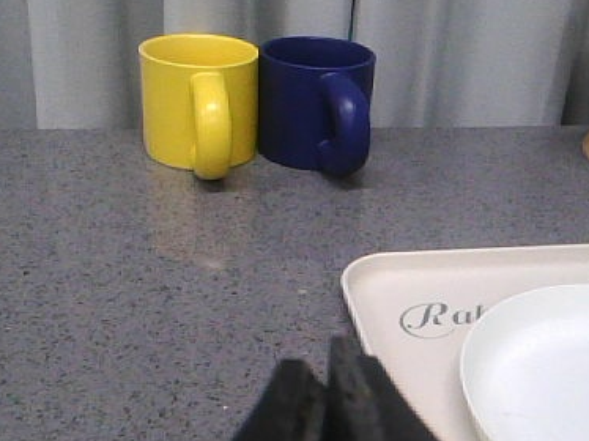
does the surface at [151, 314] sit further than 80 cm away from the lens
no
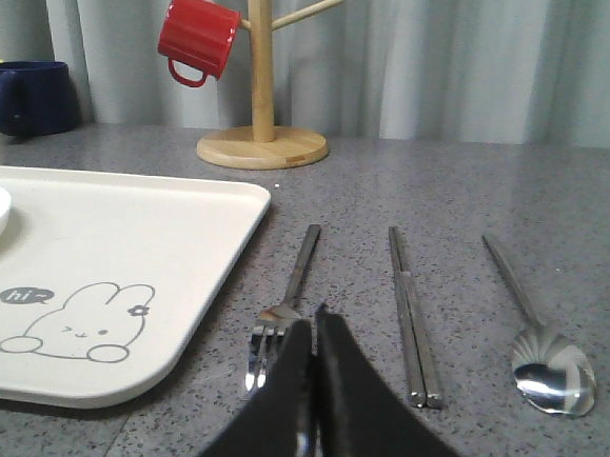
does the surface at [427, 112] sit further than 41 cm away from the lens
yes
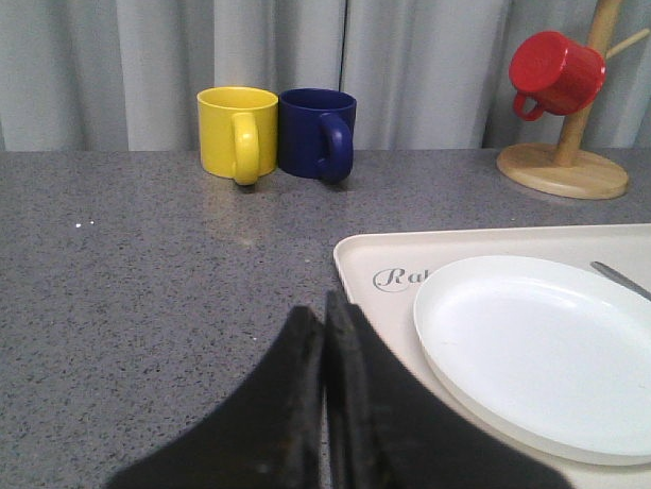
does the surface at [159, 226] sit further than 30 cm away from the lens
yes
